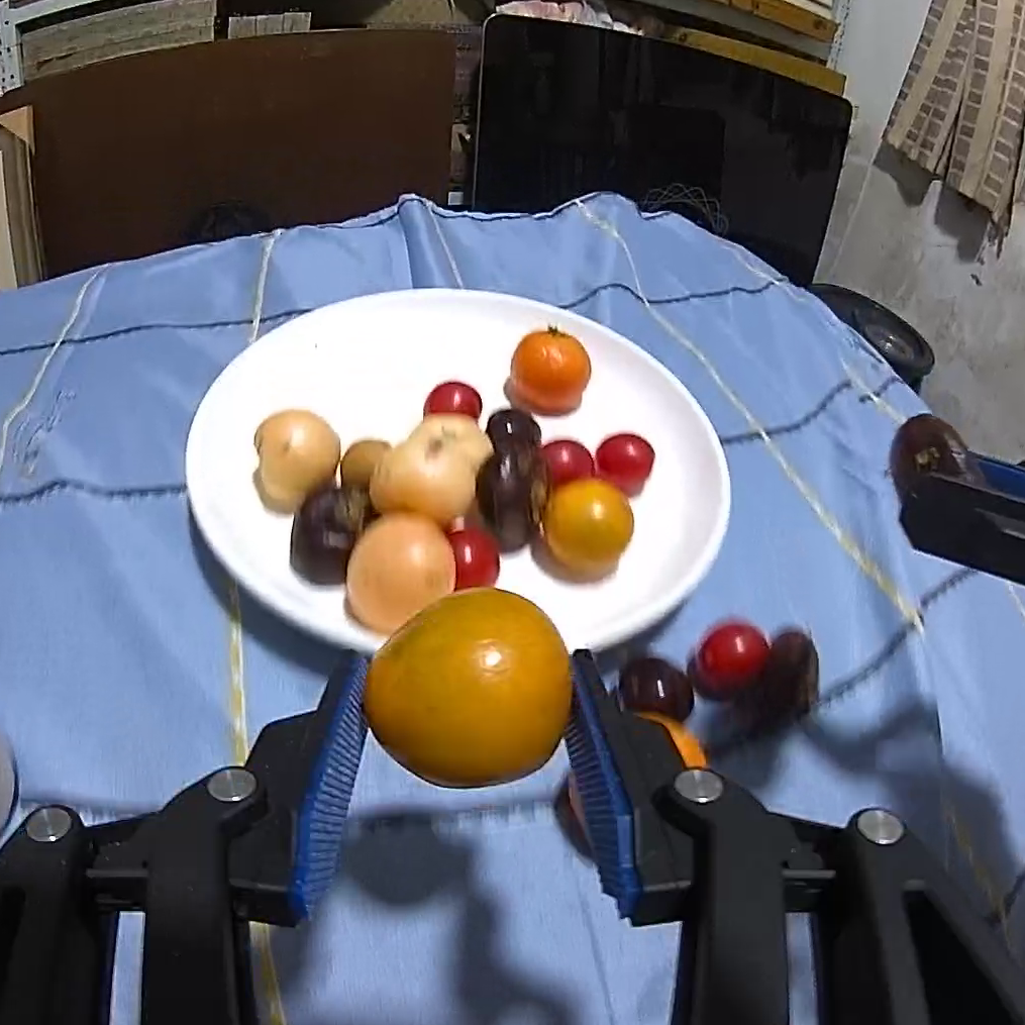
Is the breadth of the orange fruit at pixel (470, 685) smaller than 50 mm? Write 1 for yes and 0 for no. Answer: 1
Could you estimate how far the red fruit at pixel (730, 659) is from the camera, in mm? Answer: 225
What's the range from the camera to the blue striped cloth, in mm? Answer: 252
So how far is the red fruit at pixel (730, 659) from the blue striped cloth at pixel (69, 558), in mm? Answer: 296
what's the real distance the white plate at pixel (261, 377) to the orange fruit at pixel (470, 685)
(in mm) Answer: 264
